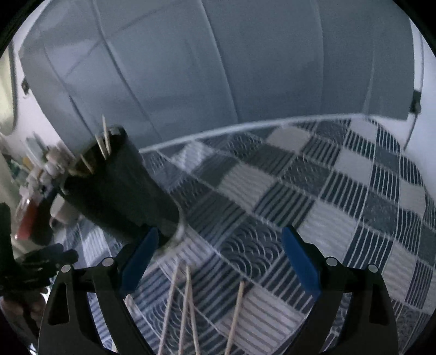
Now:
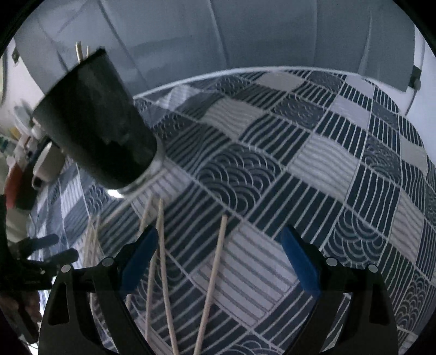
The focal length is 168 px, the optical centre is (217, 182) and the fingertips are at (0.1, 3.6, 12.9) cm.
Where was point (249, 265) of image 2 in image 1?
[261, 317]
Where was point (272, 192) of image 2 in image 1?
[280, 262]
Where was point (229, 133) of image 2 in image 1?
[244, 205]
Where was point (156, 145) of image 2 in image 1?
[178, 214]
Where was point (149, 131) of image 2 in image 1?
[170, 199]
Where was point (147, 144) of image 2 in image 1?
[171, 217]
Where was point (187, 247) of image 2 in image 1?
[212, 305]
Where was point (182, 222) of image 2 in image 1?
[207, 285]
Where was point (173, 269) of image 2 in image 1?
[201, 320]
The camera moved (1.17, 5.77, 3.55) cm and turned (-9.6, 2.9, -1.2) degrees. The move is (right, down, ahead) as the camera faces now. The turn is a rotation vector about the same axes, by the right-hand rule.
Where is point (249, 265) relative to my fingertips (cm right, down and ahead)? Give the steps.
Same point in image 1: (261, 317)
Lens distortion: too large to triangulate
Depth ≈ 13.2 cm
Right of the camera ≈ 2.8 cm
Down from the camera ≈ 7.3 cm
From the fingertips = (right, down, depth) − fingertips = (2.8, 7.3, 13.2) − (0.1, 3.6, 12.9) = (2.7, 3.7, 0.3) cm
If I closed now, would that point be between the fingertips? no
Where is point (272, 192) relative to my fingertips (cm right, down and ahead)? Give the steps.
Same point in image 1: (280, 262)
Lens distortion: too large to triangulate
Depth ≈ 16.2 cm
Right of the camera ≈ 5.5 cm
Down from the camera ≈ 1.0 cm
From the fingertips = (right, down, depth) − fingertips = (5.5, 1.0, 16.2) − (0.1, 3.6, 12.9) = (5.4, -2.6, 3.3) cm
If I closed now, would that point be between the fingertips? no
